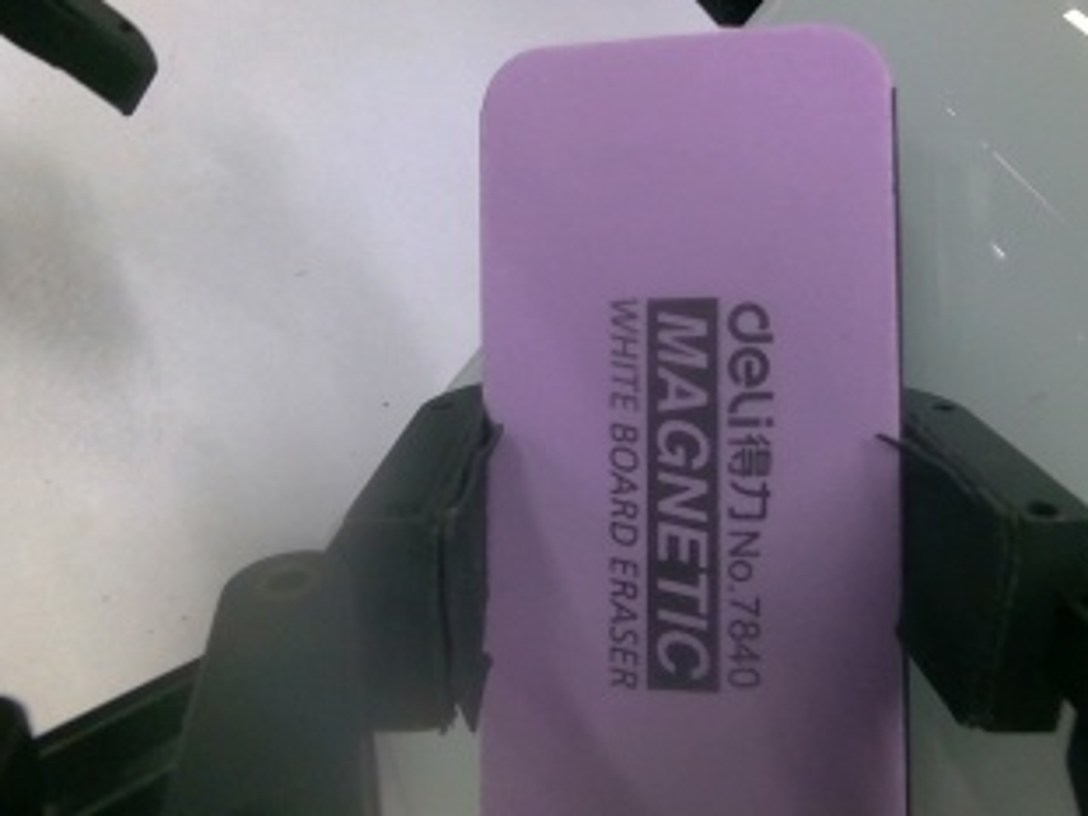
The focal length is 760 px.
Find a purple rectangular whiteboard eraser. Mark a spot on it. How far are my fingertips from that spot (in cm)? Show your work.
Where the fingertips would meet: pixel (674, 439), depth ≈ 11.2 cm
Purple rectangular whiteboard eraser: pixel (694, 684), depth ≈ 7.7 cm
Forward = object depth − fingertip depth = 7.7 − 11.2 = -3.5 cm
Right of the fingertips ≈ -0.1 cm
Down from the fingertips ≈ 2.3 cm
Total distance = √(forward² + right² + down²) = √((-3.5)² + (-0.1)² + 2.3²) = 4.2 cm
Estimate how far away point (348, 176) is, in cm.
30.2
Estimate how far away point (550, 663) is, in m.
0.08
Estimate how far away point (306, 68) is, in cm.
33.0
